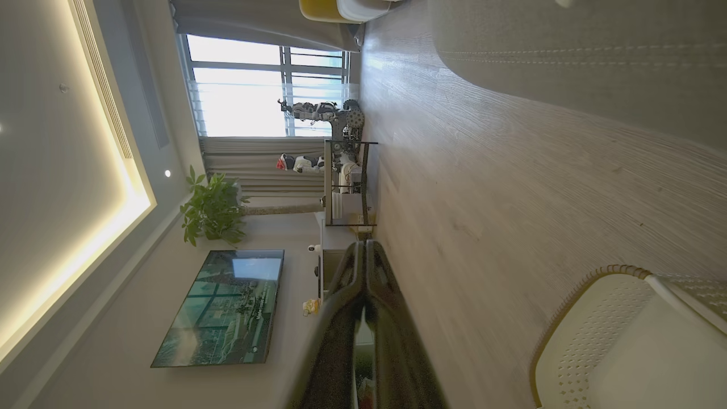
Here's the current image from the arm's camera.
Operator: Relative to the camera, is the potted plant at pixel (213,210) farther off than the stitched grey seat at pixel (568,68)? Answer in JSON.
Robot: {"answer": true}
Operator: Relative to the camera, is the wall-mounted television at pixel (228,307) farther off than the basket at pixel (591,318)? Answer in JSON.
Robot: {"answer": true}
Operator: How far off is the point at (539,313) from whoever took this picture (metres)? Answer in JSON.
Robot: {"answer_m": 0.635}
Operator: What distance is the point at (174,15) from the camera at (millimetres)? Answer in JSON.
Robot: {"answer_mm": 3094}
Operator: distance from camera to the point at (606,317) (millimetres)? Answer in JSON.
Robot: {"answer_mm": 369}
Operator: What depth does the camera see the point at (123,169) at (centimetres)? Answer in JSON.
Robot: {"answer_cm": 303.0}
